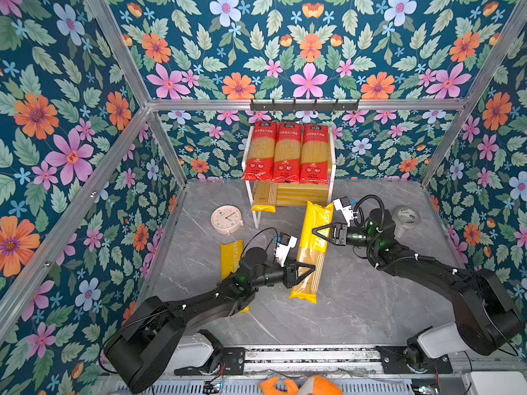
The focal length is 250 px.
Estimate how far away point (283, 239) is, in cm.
72.1
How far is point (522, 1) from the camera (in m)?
0.709
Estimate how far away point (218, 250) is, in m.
0.996
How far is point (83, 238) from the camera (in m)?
0.699
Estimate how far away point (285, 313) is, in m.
0.855
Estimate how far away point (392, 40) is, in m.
0.793
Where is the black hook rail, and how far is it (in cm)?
(273, 106), 93.6 cm
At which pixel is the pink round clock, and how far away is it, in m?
(227, 218), 1.058 m
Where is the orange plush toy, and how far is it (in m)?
(314, 386), 0.645 m
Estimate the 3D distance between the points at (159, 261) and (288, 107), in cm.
78.4
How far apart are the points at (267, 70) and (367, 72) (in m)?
0.342
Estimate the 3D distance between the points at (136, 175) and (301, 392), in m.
0.889
